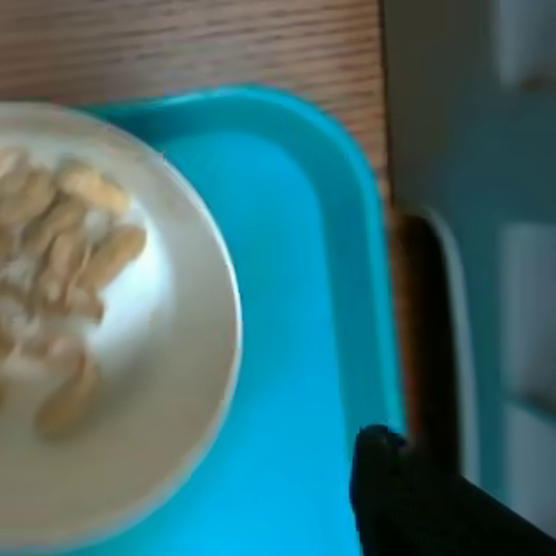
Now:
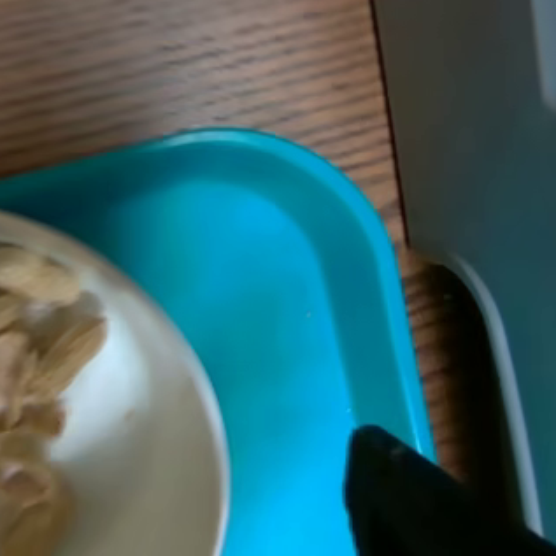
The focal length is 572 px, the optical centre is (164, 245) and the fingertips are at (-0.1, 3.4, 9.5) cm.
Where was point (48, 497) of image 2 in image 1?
[83, 371]
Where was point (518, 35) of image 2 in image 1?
[485, 31]
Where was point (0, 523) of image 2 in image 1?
[46, 388]
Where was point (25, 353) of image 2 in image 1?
[81, 249]
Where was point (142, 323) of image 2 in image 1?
[175, 237]
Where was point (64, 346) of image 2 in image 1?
[112, 247]
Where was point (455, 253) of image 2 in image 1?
[428, 204]
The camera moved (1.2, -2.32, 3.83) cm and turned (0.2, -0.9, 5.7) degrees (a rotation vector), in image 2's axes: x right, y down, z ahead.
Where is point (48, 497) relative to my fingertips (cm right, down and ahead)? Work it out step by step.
In image 1: (83, 371)
Lens distortion: small
Without the rotation = (83, 371) rotated by (-0.2, 0.9, -5.7) degrees = (105, 380)
Disparity in y = 380 − 497 = -117 px
Pixels from centre = 380 − 245 = 135 px
Depth = (focal length × move down − pixels from centre × move ahead) ÷ disparity = (572 × (-2.32) − 135 × 3.83) ÷ (-117) = (-1327.04 − 517.05) ÷ (-117) = -1844.09 ÷ (-117) = 15.8 cm
Right of the camera = (x − centre x) × depth ÷ focal length = (48 − 164) × 15.8 ÷ 572 = -3.2 cm
Down from the camera = (y − centre y) × depth ÷ focal length = (497 − 245) × 15.8 ÷ 572 = 7.0 cm
Offset = (right, down, depth) − fingertips = (-3.2, 7.0, 15.8) − (-0.1, 3.4, 9.5) = (-3.1, 3.6, 6.3) cm
Between the fingers? no
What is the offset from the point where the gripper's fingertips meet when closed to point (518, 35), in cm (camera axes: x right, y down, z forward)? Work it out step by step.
In image 1: (485, 31)
Lens distortion: small
Without the rotation = (485, 31) rotated by (-0.2, 0.9, -5.7) degrees = (473, 0)
Disparity in x = 473 − 518 = -45 px
Pixels from centre = 473 − 164 = 309 px
Depth = (focal length × move right − pixels from centre × move ahead) ÷ disparity = (572 × 1.2 − 309 × 3.83) ÷ (-45) = (686.4 − 1183.47) ÷ (-45) = -497.07 ÷ (-45) = 11.0 cm
Right of the camera = (x − centre x) × depth ÷ focal length = (518 − 164) × 11.0 ÷ 572 = 6.8 cm
Down from the camera = (y − centre y) × depth ÷ focal length = (35 − 245) × 11.0 ÷ 572 = -4.0 cm
Offset = (right, down, depth) − fingertips = (6.8, -4.0, 11.0) − (-0.1, 3.4, 9.5) = (6.9, -7.4, 1.5) cm
Between the fingers? no
